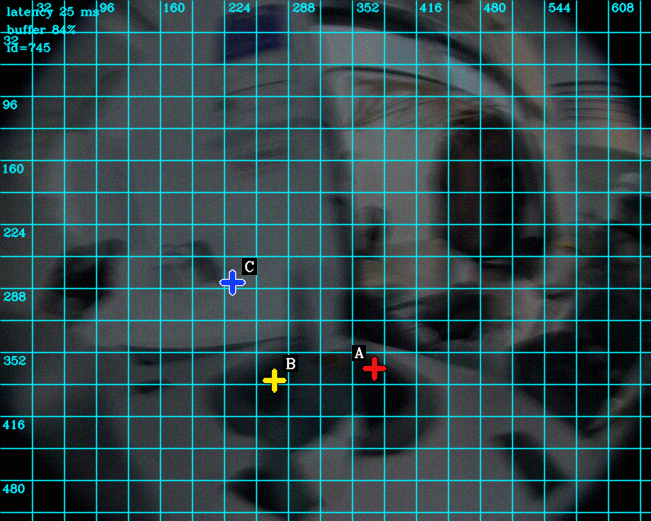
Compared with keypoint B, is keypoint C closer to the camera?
no
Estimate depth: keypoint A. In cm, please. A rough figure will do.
8
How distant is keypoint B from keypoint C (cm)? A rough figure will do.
57
